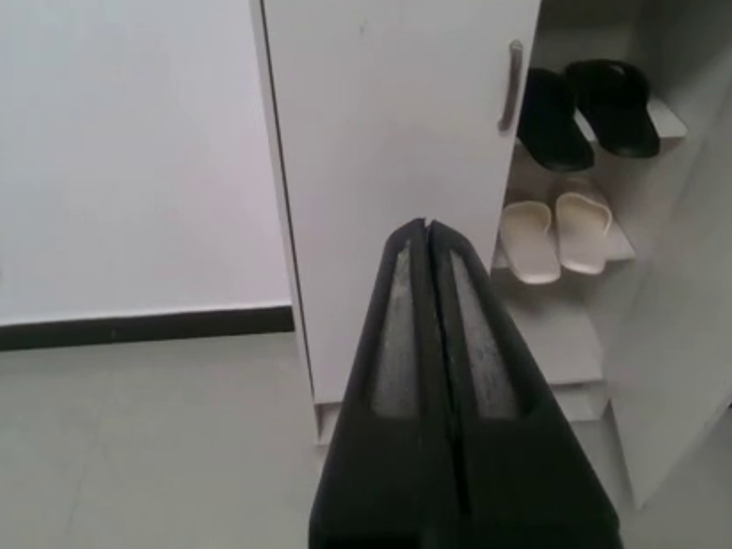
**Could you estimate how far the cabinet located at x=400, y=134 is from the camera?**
The distance from the camera to the cabinet located at x=400, y=134 is 22.4 in.

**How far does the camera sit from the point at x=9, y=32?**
Seen from the camera, the point at x=9, y=32 lies at a depth of 29.1 in.

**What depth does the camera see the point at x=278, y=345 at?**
Along the camera's viewing axis, the point at x=278, y=345 is 45.0 in out.

